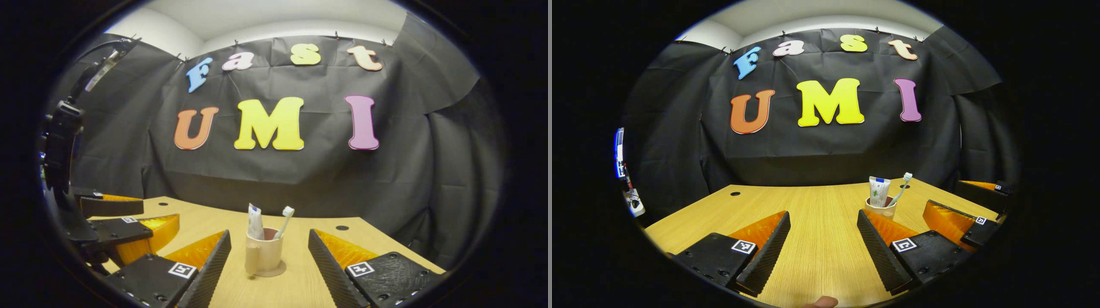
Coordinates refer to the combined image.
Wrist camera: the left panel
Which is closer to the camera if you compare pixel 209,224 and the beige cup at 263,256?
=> the beige cup at 263,256
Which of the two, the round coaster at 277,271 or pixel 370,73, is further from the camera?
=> pixel 370,73
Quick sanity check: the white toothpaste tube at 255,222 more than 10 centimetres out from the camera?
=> yes
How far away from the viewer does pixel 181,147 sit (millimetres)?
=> about 879 millimetres
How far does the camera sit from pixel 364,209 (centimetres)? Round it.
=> about 62 centimetres
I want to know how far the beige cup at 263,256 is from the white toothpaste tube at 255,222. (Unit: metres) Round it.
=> about 0.09 metres
